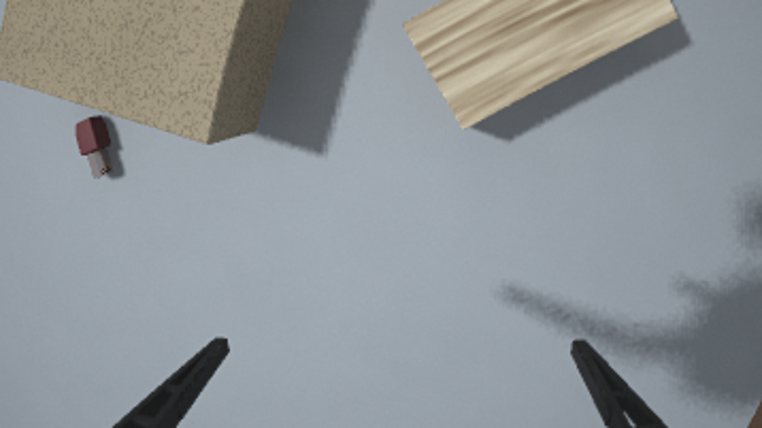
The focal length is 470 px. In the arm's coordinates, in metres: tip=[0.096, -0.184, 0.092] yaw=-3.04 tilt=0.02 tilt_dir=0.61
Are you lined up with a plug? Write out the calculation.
Plug: at (94, 143)
Going straight down, the gripper lands at: (419, 217)
Gap right in the picture: about -0.177 m
Gap up in the picture: about 0.046 m
Picture right, in the arm's axes = (cos(yaw), sin(yaw)) = (cos(-3.04), sin(-3.04)) = (-0.995, -0.101)
Picture up, in the arm's axes = (-sin(yaw), cos(yaw)) = (0.101, -0.995)
Move = gap right * picture right + gap up * picture up = -0.177 * (-0.995, -0.101) + 0.046 * (0.101, -0.995) = (0.181, -0.028) m
Target = tip + move = (0.096, -0.184) + (0.181, -0.028) = (0.277, -0.212) m
Distance to move = sqrt(0.181^2 + (-0.028)^2) = 0.183 m
Lined up (within 0.02 m)? 0.183 >= 0.02, so no
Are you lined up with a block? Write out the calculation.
Block: at (539, 20)
Going straight down, the gripper lands at: (419, 217)
Gap right in the picture: about 0.051 m
Gap up in the picture: about 0.091 m
Picture right, in the arm's axes = (cos(yaw), sin(yaw)) = (cos(-3.04), sin(-3.04)) = (-0.995, -0.101)
Picture up, in the arm's axes = (-sin(yaw), cos(yaw)) = (0.101, -0.995)
Move = gap right * picture right + gap up * picture up = 0.051 * (-0.995, -0.101) + 0.091 * (0.101, -0.995) = (-0.042, -0.096) m
Target = tip + move = (0.096, -0.184) + (-0.042, -0.096) = (0.054, -0.280) m
Distance to move = sqrt((-0.042)^2 + (-0.096)^2) = 0.105 m
Lined up (within 0.02 m)? 0.105 >= 0.02, so no
